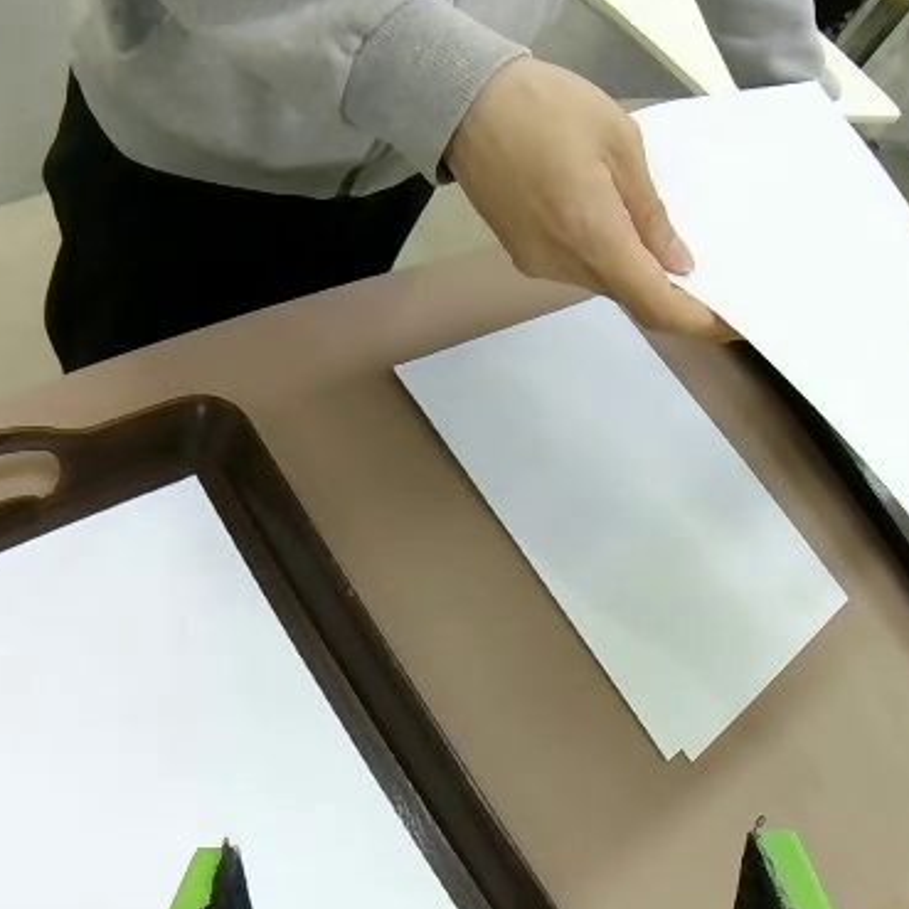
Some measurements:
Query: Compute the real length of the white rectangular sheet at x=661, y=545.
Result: 30.0 cm.
